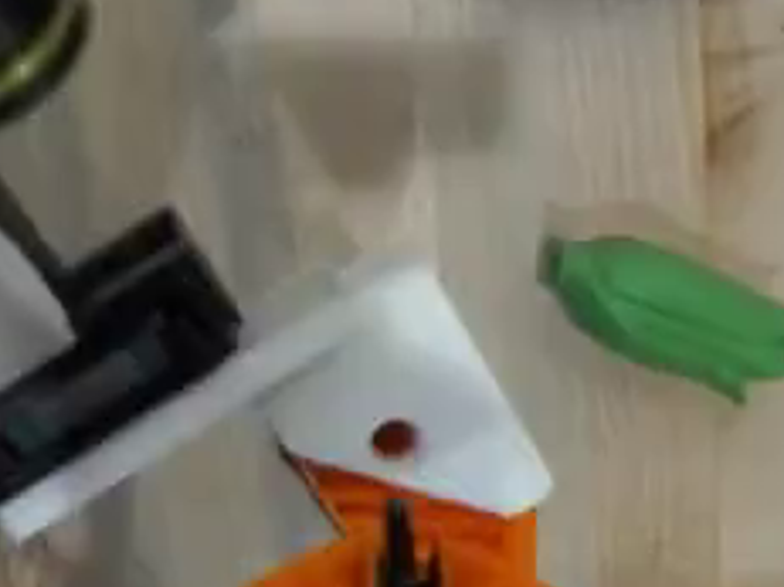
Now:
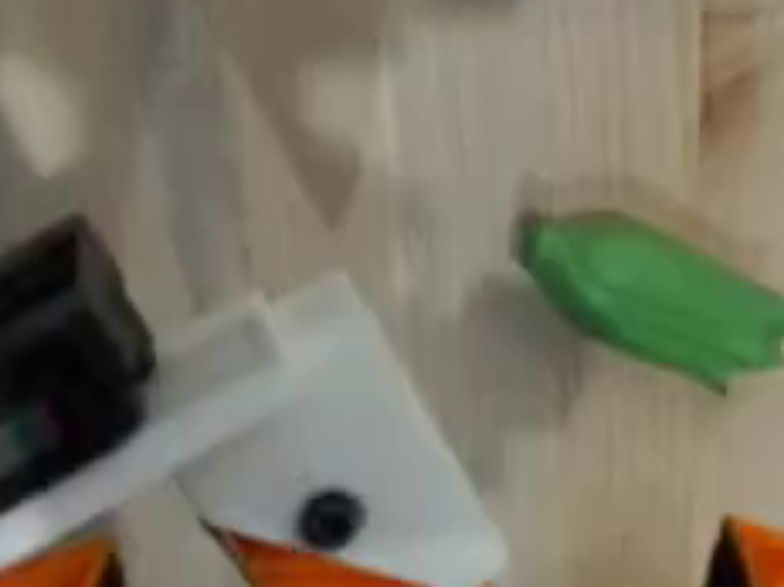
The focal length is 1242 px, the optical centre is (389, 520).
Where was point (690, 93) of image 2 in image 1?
[695, 126]
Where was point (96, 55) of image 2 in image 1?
[161, 105]
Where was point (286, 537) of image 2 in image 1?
[359, 463]
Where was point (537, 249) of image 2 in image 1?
[562, 267]
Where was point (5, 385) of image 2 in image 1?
[117, 303]
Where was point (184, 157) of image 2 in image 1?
[240, 194]
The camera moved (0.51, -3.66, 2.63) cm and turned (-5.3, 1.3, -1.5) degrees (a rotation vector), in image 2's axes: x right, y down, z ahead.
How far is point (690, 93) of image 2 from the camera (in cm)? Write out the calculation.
Same point in image 1: (695, 126)
Lens distortion: small
Corrected for the turn = (695, 126) rotated by (5.3, -1.3, 1.5) degrees = (687, 6)
Shift in y = 6 − 93 = -87 px
Pixels from centre = 6 − 520 = -514 px
Depth = (focal length × move down − pixels from centre × move ahead) / shift = (1242 × (-3.66) − (-514) × 2.63) / (-87) = (-4545.72 − (-1351.82)) / (-87) = -3193.9 / (-87) = 36.7 cm
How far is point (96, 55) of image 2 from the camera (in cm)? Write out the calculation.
Same point in image 1: (161, 105)
Lens distortion: small
Corrected for the turn = (161, 105) rotated by (5.3, -1.3, 1.5) degrees = (136, -36)
Shift in y = -36 − 55 = -91 px
Pixels from centre = -36 − 520 = -556 px
Depth = (focal length × move down − pixels from centre × move ahead) / shift = (1242 × (-3.66) − (-556) × 2.63) / (-91) = (-4545.72 − (-1462.28)) / (-91) = -3083.44 / (-91) = 33.9 cm
